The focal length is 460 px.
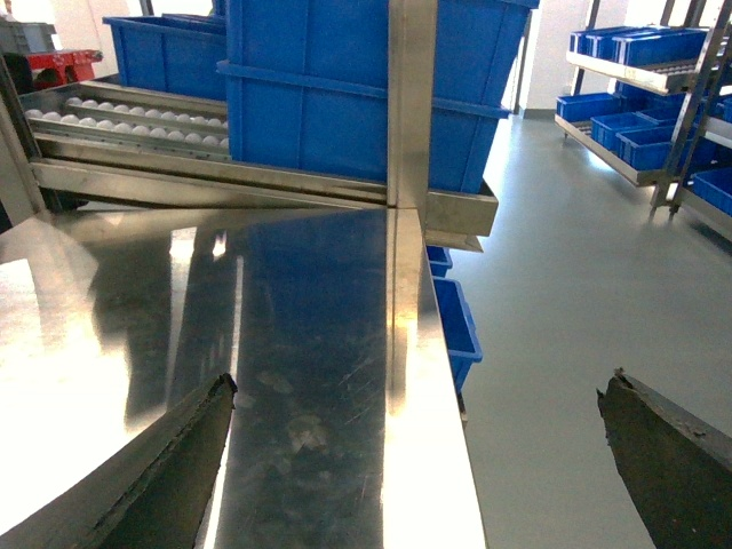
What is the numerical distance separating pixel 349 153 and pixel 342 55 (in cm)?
15.6

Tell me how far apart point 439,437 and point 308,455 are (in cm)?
9.9

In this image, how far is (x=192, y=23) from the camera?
116.6cm

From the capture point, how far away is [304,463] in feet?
1.076

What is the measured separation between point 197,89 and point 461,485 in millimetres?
1216

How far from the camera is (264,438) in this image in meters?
0.348

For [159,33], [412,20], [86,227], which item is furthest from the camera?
[159,33]

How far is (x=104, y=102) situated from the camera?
114.8 centimetres

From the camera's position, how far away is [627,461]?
0.097m

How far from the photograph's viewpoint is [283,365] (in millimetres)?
421

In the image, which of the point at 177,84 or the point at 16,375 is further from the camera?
the point at 177,84

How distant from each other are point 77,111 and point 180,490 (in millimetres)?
1241

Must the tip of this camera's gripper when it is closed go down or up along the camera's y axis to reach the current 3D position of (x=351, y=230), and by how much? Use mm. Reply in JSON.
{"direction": "up", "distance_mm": 103}

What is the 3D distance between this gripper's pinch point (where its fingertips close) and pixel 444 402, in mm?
295

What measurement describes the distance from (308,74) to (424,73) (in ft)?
0.678

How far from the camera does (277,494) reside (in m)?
0.306

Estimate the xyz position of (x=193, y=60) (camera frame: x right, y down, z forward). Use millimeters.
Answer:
(-458, -571, 1159)

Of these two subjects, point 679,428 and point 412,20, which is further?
point 412,20

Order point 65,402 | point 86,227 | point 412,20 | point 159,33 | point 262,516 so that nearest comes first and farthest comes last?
point 262,516, point 65,402, point 412,20, point 86,227, point 159,33

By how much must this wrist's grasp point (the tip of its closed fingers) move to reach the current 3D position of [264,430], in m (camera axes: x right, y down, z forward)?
(-0.093, 0.090, 0.252)

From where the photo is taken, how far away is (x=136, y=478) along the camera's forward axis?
0.233 feet

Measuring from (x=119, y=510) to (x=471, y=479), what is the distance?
287 millimetres

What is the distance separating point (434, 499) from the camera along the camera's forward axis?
30.3 cm

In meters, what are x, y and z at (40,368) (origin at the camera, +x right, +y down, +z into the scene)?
(-0.300, 0.076, 0.411)

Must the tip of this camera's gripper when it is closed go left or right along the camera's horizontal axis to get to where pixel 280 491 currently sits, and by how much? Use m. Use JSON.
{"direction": "left", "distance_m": 0.072}

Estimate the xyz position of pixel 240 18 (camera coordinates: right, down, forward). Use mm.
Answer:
(-206, -412, 706)

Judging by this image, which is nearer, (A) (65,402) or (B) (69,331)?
(A) (65,402)
